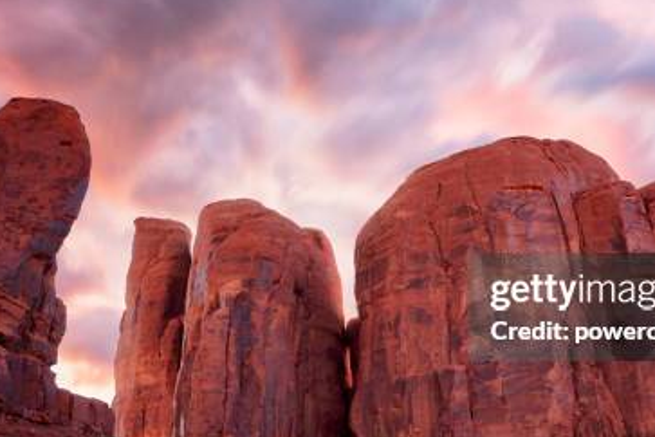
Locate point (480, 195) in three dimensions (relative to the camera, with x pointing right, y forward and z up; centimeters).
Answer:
(1006, 5108, 147)

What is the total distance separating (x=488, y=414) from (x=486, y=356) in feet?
11.0

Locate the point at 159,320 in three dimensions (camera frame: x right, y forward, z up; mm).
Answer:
(-13868, 66720, -8437)

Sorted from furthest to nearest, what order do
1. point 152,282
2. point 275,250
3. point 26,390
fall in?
point 152,282
point 275,250
point 26,390

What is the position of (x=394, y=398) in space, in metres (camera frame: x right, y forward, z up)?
(4.15, 48.84, -11.04)

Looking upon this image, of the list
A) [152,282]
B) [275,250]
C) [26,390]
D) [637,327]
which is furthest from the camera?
[152,282]

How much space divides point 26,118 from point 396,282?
2686cm

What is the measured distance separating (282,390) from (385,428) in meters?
7.86

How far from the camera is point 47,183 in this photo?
1211 inches

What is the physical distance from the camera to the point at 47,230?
30431 millimetres

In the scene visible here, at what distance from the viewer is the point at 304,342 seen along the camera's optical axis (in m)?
56.8

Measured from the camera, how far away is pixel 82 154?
3190 centimetres

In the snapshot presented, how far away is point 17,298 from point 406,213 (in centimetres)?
2955

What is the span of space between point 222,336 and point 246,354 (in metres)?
1.93

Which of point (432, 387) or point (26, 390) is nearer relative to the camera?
point (26, 390)

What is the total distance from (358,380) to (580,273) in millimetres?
16058

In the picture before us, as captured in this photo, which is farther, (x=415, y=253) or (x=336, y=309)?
(x=336, y=309)

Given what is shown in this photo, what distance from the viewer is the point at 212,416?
4972 centimetres

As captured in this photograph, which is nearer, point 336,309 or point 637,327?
point 637,327

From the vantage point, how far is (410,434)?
47151mm

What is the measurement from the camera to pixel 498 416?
44723mm

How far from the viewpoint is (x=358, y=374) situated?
53188 mm

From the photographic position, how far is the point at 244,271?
178 ft
